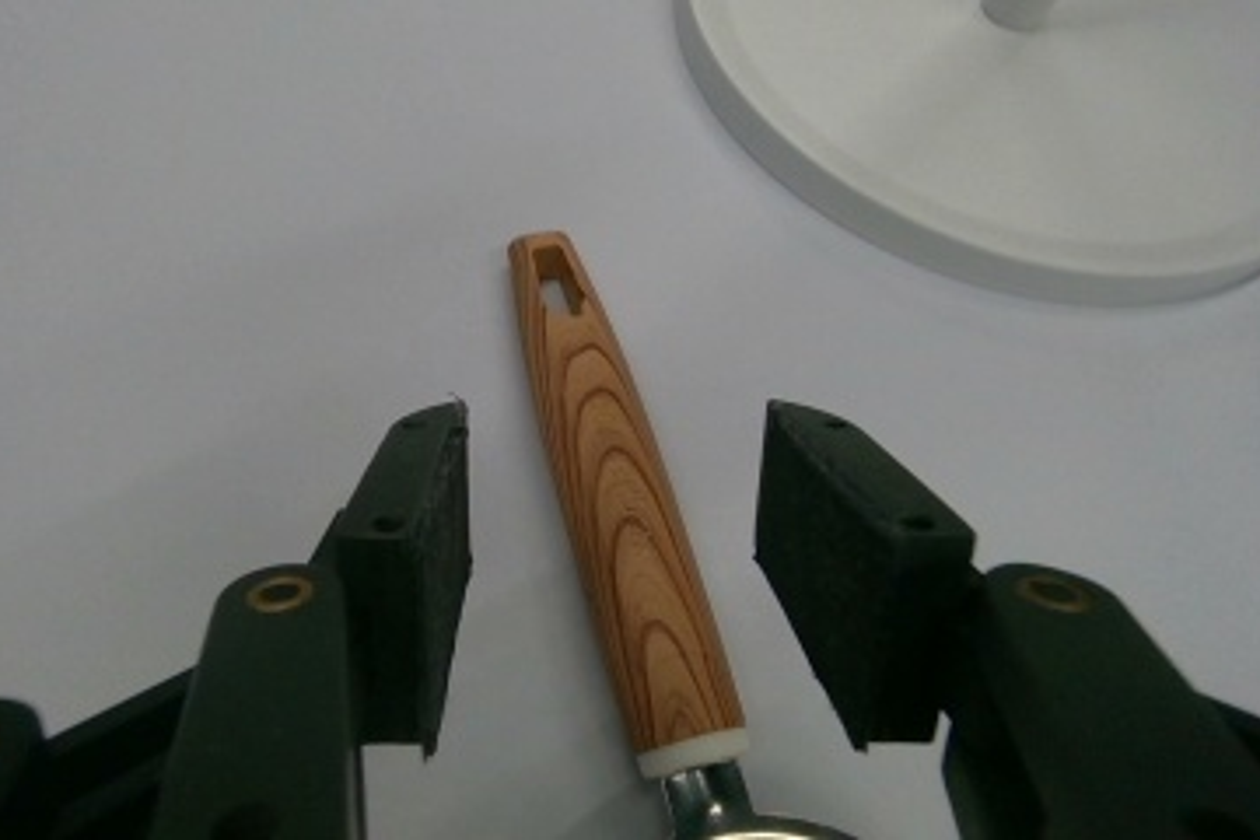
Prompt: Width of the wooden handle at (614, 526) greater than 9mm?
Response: yes

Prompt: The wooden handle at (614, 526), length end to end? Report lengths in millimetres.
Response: approximately 118mm

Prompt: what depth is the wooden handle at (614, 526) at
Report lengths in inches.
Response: approximately 5.6in

